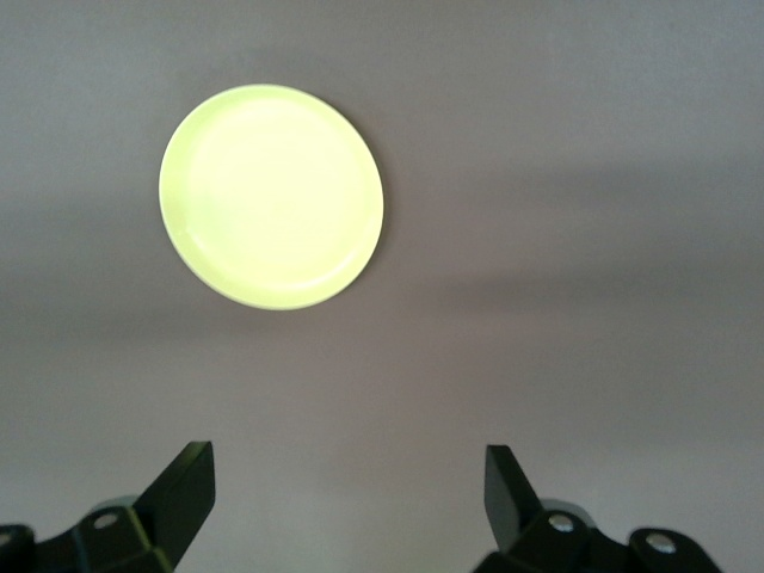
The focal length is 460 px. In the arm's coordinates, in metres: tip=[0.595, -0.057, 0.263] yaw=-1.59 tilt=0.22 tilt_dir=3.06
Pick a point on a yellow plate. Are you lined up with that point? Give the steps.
Yellow plate: pixel (271, 185)
Where the gripper would land: (373, 257)
Offset right in the picture ≈ -0.085 m
Offset up in the picture ≈ 0.065 m
Picture right, in the arm's axes = (cos(yaw), sin(yaw)) = (cos(-1.59), sin(-1.59)) = (-0.019, -1.000)
Picture up, in the arm's axes = (-sin(yaw), cos(yaw)) = (1.000, -0.019)
Move = offset right · picture right + offset up · picture up = -0.085 · (-0.019, -1.000) + 0.065 · (1.000, -0.019) = (0.067, 0.084) m
New position = tip + move = (0.595, -0.057) + (0.067, 0.084) = (0.662, 0.027) m
Distance to move = √(0.067² + 0.084²) = 0.107 m
Lined up (within 0.02 m)? 0.107 ≥ 0.02, so no
